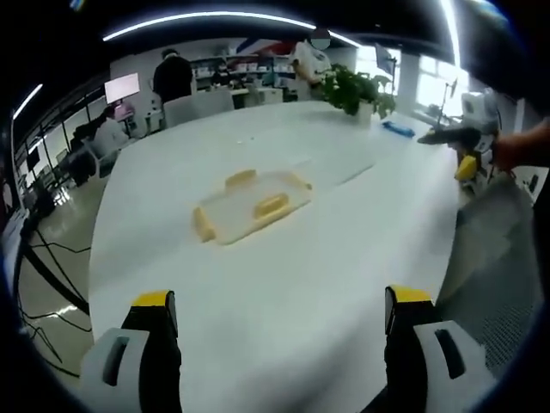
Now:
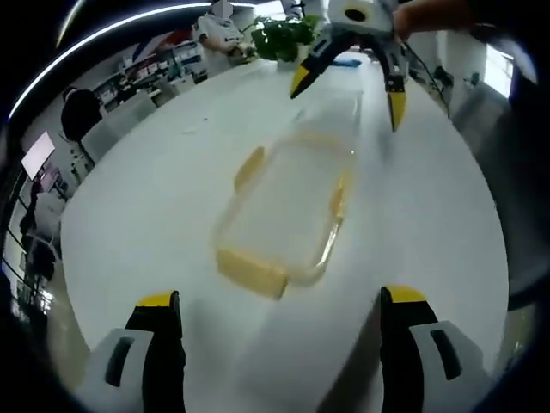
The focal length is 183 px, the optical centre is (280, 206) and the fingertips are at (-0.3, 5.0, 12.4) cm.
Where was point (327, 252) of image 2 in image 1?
[245, 238]
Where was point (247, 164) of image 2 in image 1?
[237, 176]
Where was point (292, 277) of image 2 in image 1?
[217, 237]
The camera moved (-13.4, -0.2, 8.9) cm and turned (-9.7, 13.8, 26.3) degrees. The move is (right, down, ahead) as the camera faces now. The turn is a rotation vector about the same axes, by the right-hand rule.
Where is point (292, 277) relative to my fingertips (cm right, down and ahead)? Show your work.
Match in image 1: (217, 237)
Lens distortion: small
Without the rotation = (217, 237) rotated by (9.7, -13.8, -26.3) degrees = (182, 245)
Shift in x = 182 − 292 = -110 px
Pixels from centre = 182 − 280 = -98 px
Depth = (focal length × move right − pixels from centre × move ahead) ÷ shift = (183 × (-13.4) − (-98) × 8.9) ÷ (-110) = (-2452.2 − (-872.2)) ÷ (-110) = -1580 ÷ (-110) = 14.4 cm
Right of the camera ≈ 1.0 cm
Down from the camera ≈ 5.9 cm
From the fingertips = (right, down, depth) − fingertips = (1.0, 5.9, 14.4) − (-0.3, 5.0, 12.4) = (1.3, 0.9, 2.0) cm
Between the fingers? no
